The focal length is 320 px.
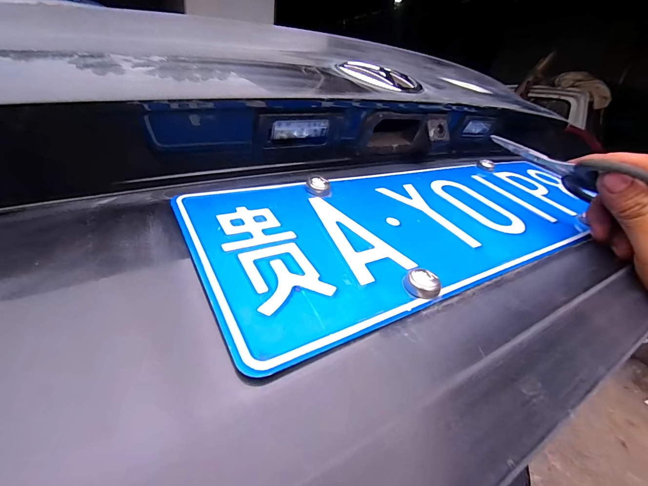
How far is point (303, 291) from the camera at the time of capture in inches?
6.14

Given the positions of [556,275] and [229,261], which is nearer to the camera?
[229,261]

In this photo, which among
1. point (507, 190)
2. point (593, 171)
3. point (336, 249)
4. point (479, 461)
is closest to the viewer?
point (479, 461)

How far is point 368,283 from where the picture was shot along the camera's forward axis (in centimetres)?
16.9

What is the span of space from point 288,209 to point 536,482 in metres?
1.820

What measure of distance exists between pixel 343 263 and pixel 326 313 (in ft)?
0.124

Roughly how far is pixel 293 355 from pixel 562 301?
162mm

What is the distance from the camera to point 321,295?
156 mm

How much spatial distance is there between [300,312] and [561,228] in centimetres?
24.7

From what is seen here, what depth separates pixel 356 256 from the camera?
0.607ft

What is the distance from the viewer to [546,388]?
0.474 feet

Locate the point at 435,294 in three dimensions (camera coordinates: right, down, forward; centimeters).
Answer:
(5.9, 2.7, 16.8)

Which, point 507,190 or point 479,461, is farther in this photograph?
point 507,190

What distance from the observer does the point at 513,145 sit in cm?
26.5

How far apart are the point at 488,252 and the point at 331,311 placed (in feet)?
0.427

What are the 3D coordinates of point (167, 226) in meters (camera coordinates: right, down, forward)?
(-0.090, -0.010, 0.183)

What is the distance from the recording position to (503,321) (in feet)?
0.539

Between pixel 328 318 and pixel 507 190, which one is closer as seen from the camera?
pixel 328 318

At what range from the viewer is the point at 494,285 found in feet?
0.625

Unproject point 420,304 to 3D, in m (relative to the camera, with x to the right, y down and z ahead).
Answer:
(0.050, 0.031, 0.163)

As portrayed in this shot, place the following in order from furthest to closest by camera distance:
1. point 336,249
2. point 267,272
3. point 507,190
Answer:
point 507,190, point 336,249, point 267,272

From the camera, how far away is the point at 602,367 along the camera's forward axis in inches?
6.49

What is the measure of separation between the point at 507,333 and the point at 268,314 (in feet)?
0.385
